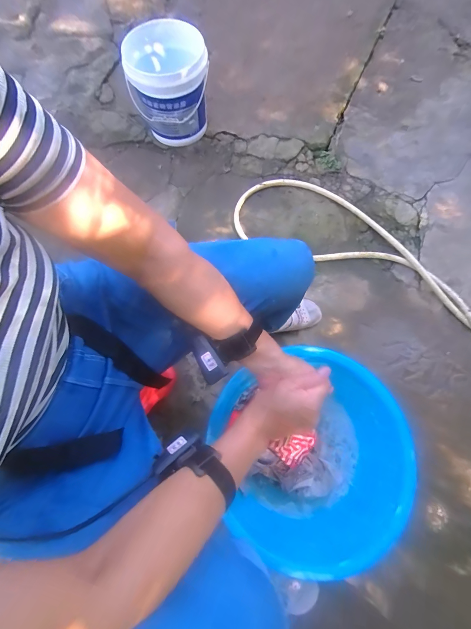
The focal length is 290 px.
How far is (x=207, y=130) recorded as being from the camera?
3.673ft

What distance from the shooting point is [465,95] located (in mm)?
1151

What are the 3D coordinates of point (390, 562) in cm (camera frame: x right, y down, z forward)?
(38.0, 60.8, 70.0)

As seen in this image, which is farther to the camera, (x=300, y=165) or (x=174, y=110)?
(x=300, y=165)

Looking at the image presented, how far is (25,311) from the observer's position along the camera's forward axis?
23.8 centimetres

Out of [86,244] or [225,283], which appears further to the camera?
[225,283]

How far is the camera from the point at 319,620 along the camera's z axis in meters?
0.685

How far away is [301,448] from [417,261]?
72.3 centimetres

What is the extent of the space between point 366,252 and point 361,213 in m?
0.153

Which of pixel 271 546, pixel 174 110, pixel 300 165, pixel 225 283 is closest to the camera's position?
pixel 225 283

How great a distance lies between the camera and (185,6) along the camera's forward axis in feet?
4.072

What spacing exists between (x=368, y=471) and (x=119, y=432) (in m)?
0.634

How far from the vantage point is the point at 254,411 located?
14.91 inches

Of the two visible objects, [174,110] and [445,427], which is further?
[174,110]

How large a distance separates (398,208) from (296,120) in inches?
20.04

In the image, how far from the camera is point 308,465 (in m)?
0.712

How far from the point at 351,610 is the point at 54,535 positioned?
75.9 cm

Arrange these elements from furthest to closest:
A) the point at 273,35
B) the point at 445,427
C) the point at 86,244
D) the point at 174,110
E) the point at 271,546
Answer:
the point at 273,35
the point at 174,110
the point at 445,427
the point at 271,546
the point at 86,244

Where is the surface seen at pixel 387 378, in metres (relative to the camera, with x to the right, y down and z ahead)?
(0.461, 0.194, 0.863)

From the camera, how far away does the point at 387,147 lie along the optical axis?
1105 millimetres

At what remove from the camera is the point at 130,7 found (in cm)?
125.3

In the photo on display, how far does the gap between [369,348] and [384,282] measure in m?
0.235

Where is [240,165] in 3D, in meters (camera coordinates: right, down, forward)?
(0.017, -0.545, 1.047)
